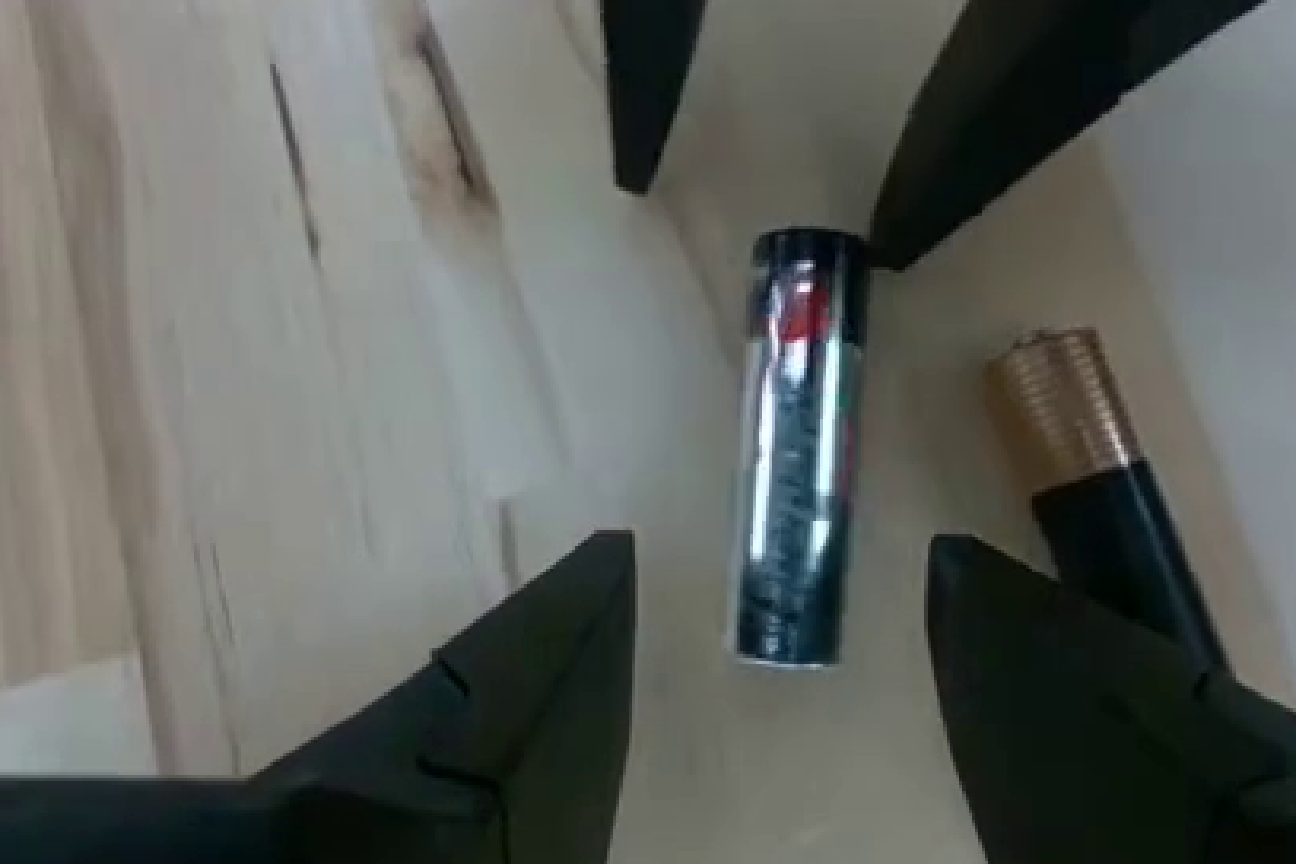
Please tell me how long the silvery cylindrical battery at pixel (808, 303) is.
49 mm.

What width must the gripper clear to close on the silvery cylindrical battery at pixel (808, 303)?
13 mm.

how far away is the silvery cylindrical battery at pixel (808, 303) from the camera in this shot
118 mm.

